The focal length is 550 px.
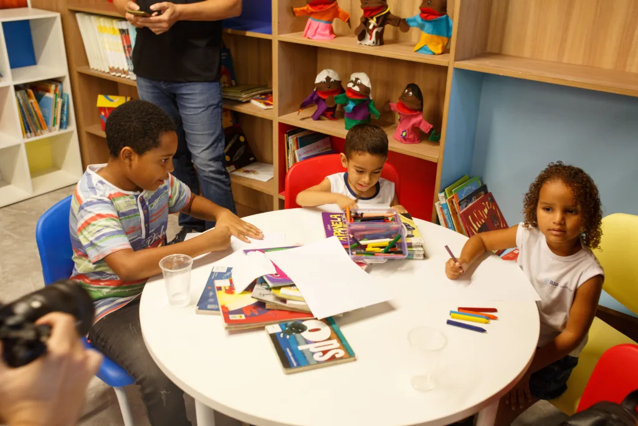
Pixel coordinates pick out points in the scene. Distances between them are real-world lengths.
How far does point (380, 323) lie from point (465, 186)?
4.01 feet

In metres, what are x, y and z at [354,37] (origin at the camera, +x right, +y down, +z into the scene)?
(0.16, -0.79, 2.47)

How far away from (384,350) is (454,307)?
0.25m

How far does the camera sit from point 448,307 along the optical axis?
1.31 meters

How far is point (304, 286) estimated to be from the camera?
1.29 m

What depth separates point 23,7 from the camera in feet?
11.5

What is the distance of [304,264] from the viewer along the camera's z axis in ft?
4.59

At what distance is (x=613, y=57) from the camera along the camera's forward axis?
1.94 meters

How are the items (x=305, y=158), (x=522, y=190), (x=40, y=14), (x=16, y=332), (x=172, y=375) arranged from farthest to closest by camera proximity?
(x=40, y=14)
(x=305, y=158)
(x=522, y=190)
(x=172, y=375)
(x=16, y=332)

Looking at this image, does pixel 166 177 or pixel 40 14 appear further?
pixel 40 14

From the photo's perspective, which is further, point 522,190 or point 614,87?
point 522,190

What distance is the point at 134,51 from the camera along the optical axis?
8.67ft

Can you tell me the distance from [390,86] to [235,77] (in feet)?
3.07

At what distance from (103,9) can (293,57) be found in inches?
52.9

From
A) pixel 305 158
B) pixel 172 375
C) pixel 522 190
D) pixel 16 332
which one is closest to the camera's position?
pixel 16 332

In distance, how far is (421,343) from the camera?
1.09 meters

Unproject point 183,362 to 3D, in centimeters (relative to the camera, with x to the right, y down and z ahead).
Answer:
(-27, 30, 110)

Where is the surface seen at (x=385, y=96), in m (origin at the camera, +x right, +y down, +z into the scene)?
(0.31, -0.54, 2.56)

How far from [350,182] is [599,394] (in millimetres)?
995

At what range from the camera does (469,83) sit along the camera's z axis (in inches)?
85.4

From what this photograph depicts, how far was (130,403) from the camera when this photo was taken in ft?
5.75

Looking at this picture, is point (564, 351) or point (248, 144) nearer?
point (564, 351)

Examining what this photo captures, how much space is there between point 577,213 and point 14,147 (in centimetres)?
323
